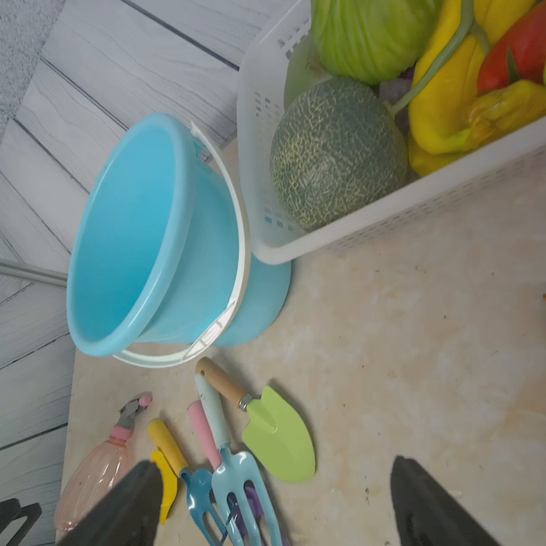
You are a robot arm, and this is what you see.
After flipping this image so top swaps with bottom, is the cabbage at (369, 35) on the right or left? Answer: right
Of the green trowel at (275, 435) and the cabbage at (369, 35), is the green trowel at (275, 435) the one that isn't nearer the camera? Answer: yes
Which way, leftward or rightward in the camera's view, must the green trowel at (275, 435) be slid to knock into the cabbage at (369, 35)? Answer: rightward
